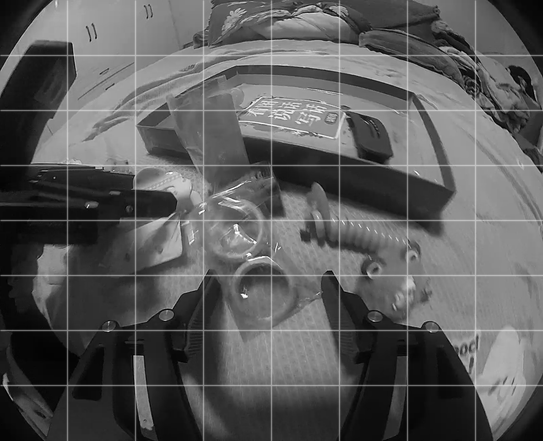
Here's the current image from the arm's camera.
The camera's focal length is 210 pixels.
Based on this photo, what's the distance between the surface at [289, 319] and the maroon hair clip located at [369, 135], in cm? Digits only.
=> 15.8
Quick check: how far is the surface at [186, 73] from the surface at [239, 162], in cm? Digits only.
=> 45.2
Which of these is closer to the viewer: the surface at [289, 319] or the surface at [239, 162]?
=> surface at [289, 319]
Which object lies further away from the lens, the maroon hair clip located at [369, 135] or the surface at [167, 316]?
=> maroon hair clip located at [369, 135]
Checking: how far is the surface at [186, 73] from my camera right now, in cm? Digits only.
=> 38.6
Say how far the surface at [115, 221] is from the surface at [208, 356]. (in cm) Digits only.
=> 9.2
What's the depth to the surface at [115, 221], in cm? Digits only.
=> 9.5
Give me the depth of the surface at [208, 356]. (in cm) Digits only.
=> 9.4
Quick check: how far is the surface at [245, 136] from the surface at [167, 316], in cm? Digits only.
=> 12.2
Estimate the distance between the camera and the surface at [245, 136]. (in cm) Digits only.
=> 13.8
